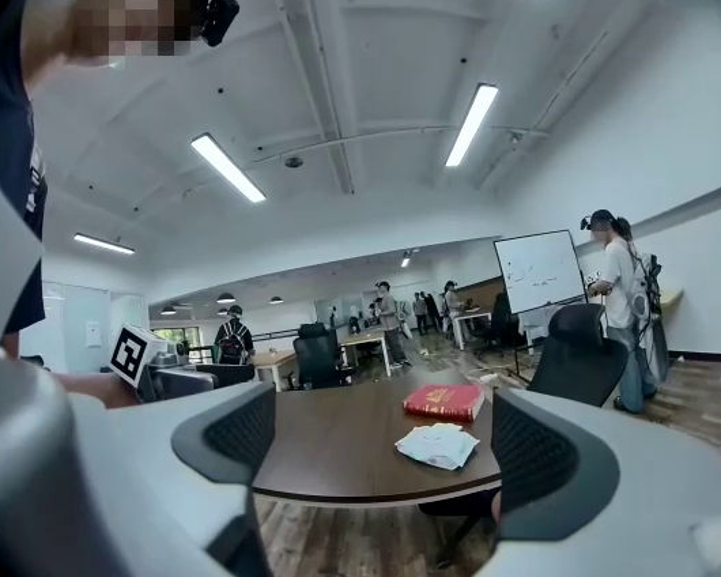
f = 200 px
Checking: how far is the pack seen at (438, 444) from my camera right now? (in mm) 431 millimeters
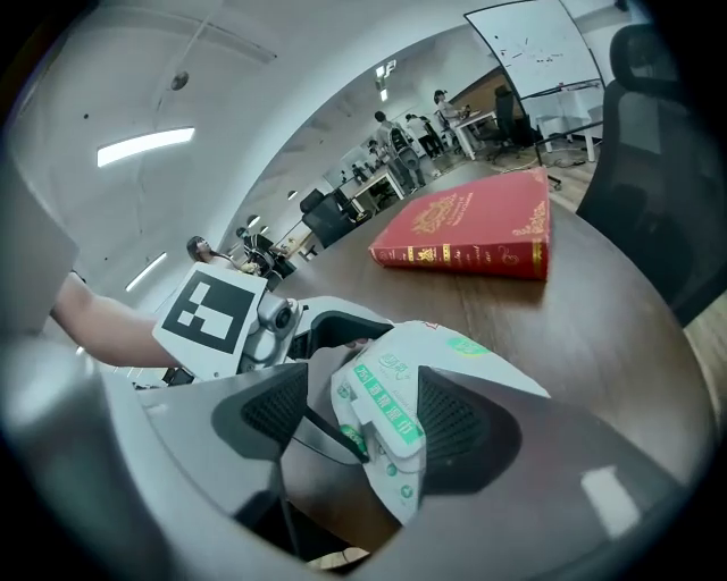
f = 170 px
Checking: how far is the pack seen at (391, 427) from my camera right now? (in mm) 98 millimeters
